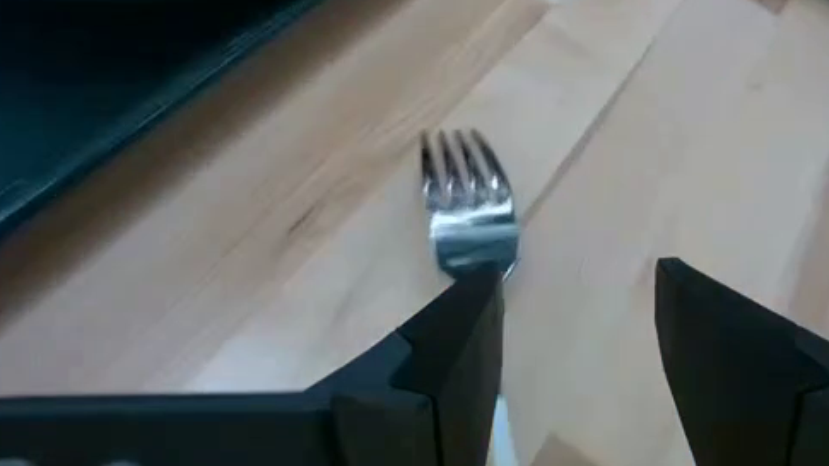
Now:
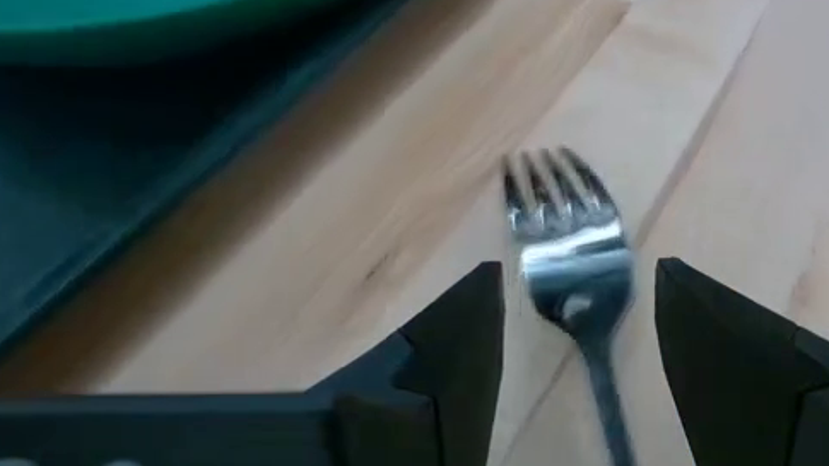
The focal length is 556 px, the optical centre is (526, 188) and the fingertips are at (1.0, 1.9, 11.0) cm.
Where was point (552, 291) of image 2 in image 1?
[452, 252]
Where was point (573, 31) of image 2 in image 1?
[497, 24]
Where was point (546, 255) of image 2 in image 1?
[450, 223]
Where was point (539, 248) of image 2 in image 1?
[445, 217]
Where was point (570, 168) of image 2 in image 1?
[477, 149]
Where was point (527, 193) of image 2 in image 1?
[440, 168]
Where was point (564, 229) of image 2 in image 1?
[467, 203]
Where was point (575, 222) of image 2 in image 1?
[476, 197]
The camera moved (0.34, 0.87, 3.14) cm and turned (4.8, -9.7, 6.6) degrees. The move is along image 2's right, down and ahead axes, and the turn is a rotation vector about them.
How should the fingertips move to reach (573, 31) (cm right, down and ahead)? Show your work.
Match in image 1: (497, 24)
Lens distortion: small
With the camera's turn undone = (497, 24) rotated by (-4.8, 9.7, -6.6) degrees = (575, 72)
Shift in y = 72 - 31 = 41 px
Pixels from centre = 72 - 188 = -116 px
Depth = (focal length · move down - pixels from centre · move ahead) / shift = (556 · 0.87 - (-116) · 3.14) / 41 = (483.72 - (-364.24)) / 41 = 847.96 / 41 = 20.7 cm
Right of the camera = (x - centre x) · depth / focal length = (573 - 526) · 20.7 / 556 = 1.7 cm
Down from the camera = (y - centre y) · depth / focal length = (31 - 188) · 20.7 / 556 = -5.8 cm
From the fingertips = (right, down, depth) - fingertips = (1.7, -5.8, 20.7) - (1.0, 1.9, 11.0) = (0.7, -7.7, 9.7) cm
Between the fingers? no
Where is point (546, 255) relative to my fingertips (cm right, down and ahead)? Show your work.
Match in image 1: (450, 223)
Lens distortion: small
With the camera's turn undone = (450, 223) rotated by (-4.8, 9.7, -6.6) degrees = (551, 273)
Shift in y = 273 - 255 = 18 px
Pixels from centre = 273 - 188 = 85 px
Depth = (focal length · move down - pixels from centre · move ahead) / shift = (556 · 0.87 - 85 · 3.14) / 18 = (483.72 - 266.9) / 18 = 216.82 / 18 = 12.0 cm
Right of the camera = (x - centre x) · depth / focal length = (546 - 526) · 12.0 / 556 = 0.4 cm
Down from the camera = (y - centre y) · depth / focal length = (255 - 188) · 12.0 / 556 = 1.4 cm
From the fingertips = (right, down, depth) - fingertips = (0.4, 1.4, 12.0) - (1.0, 1.9, 11.0) = (-0.6, -0.5, 1.0) cm
Between the fingers? maybe
